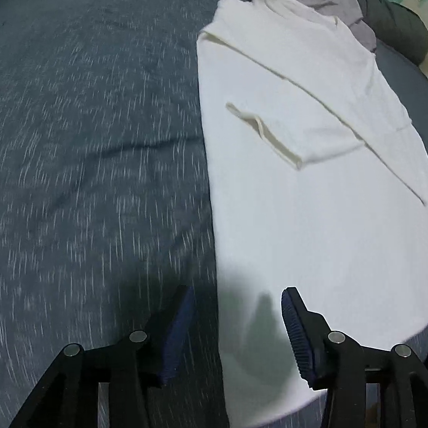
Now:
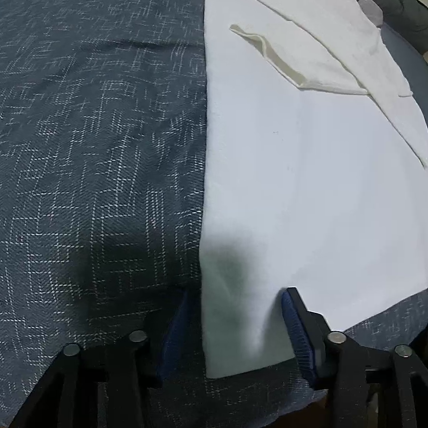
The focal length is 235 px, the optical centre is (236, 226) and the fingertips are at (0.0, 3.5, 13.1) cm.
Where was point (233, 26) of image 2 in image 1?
[228, 105]
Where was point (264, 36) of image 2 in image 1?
[259, 115]
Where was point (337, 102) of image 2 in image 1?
[334, 167]
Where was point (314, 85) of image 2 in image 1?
[311, 159]
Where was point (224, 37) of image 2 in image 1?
[220, 120]
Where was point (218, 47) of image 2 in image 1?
[216, 137]
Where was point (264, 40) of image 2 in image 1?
[259, 120]
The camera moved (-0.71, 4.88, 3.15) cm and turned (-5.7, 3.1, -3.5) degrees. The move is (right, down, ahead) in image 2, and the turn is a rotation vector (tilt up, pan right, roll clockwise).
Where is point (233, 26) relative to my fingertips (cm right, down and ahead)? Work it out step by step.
In image 1: (228, 105)
Lens distortion: too large to triangulate
Estimated depth ≈ 15.8 cm
Right of the camera ≈ -0.2 cm
Down from the camera ≈ -18.5 cm
From the fingertips = (right, down, depth) - fingertips = (-0.2, -18.5, 15.8) - (0.0, 3.5, 13.1) = (-0.2, -22.0, 2.7) cm
If I closed now, would that point be between the fingertips? no
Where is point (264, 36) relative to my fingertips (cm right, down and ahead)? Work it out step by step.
In image 1: (259, 115)
Lens distortion: too large to triangulate
Estimated depth ≈ 17.1 cm
Right of the camera ≈ 2.7 cm
Down from the camera ≈ -18.5 cm
From the fingertips = (right, down, depth) - fingertips = (2.7, -18.5, 17.1) - (0.0, 3.5, 13.1) = (2.7, -22.0, 4.0) cm
If I closed now, would that point be between the fingertips? no
